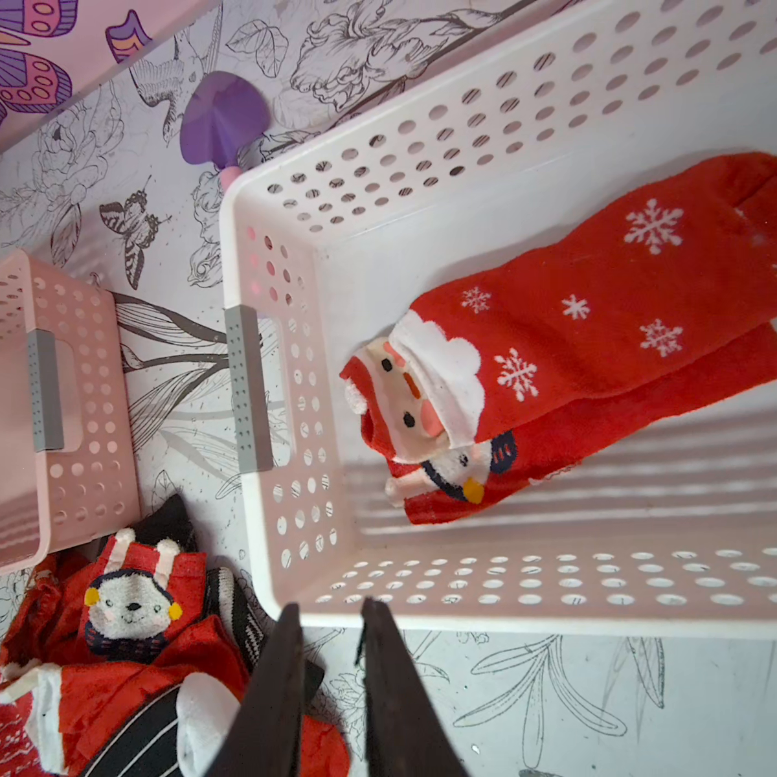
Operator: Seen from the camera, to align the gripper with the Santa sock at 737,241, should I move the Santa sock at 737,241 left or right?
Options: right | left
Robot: left
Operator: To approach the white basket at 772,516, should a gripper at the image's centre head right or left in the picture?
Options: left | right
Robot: right
